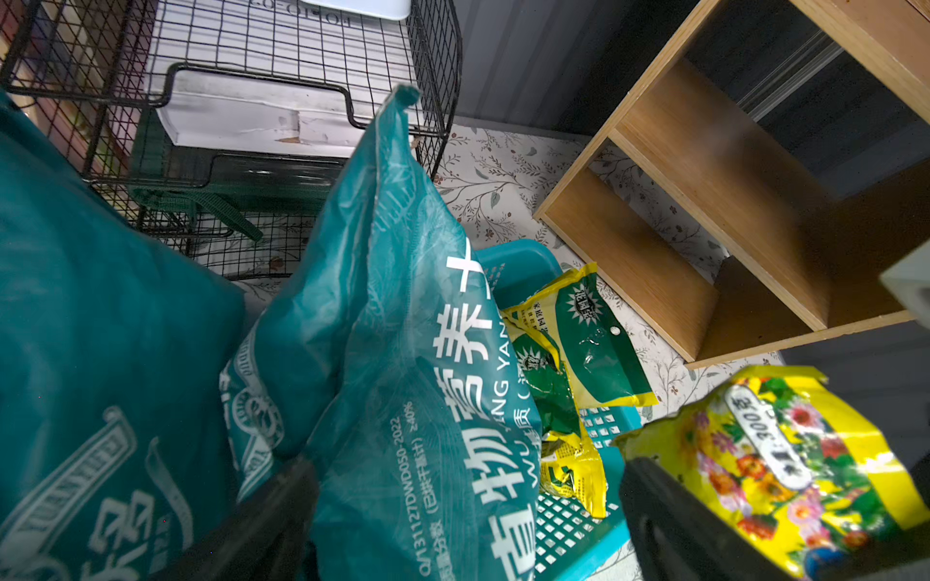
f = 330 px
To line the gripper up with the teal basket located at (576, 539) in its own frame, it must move 0.204 m down.
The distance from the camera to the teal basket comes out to 0.268 m.
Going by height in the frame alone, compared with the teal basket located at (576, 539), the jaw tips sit higher.
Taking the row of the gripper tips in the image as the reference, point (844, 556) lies below it.
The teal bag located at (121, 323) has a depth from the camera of 0.084 m.
